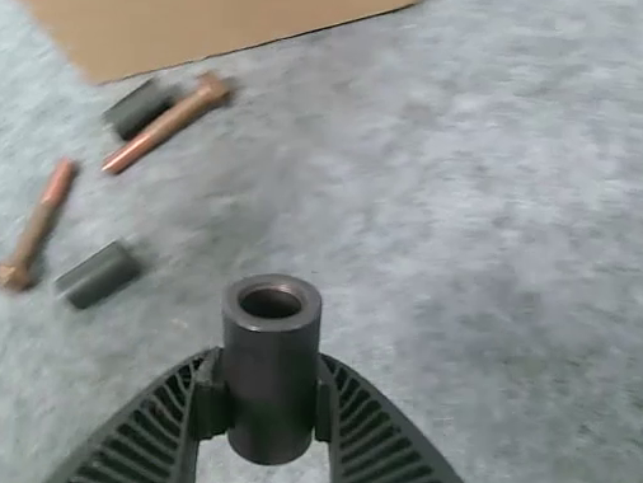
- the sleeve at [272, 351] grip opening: 2 centimeters.
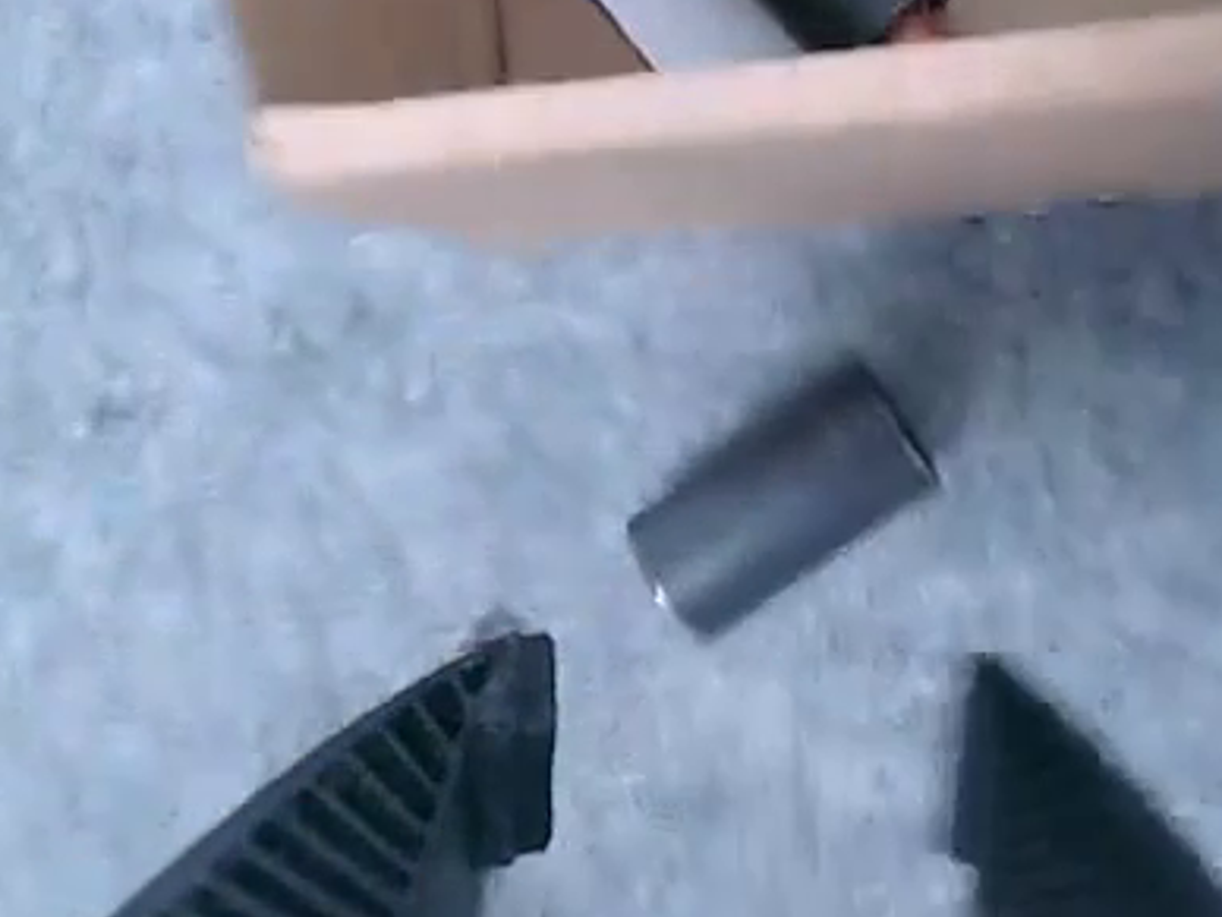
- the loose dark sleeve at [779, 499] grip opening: 2 centimeters.
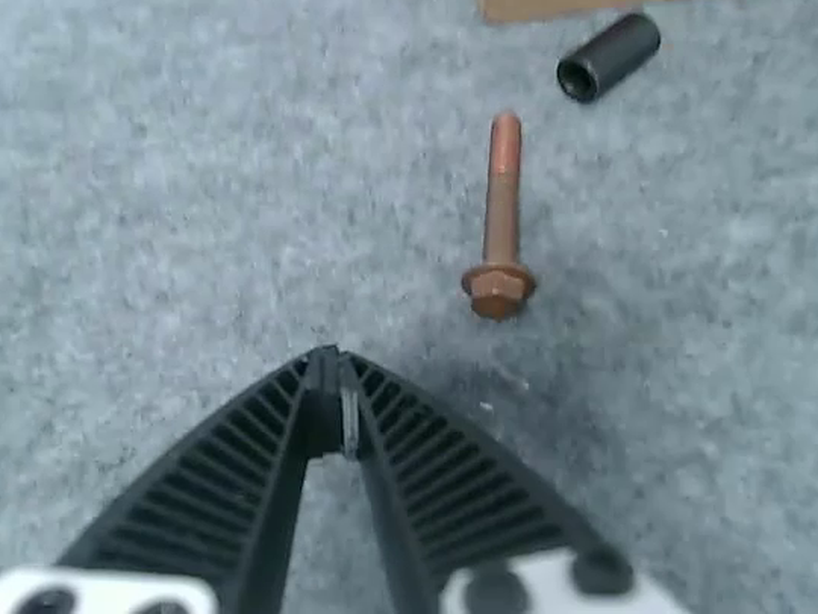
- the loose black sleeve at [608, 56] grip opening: 2 centimeters.
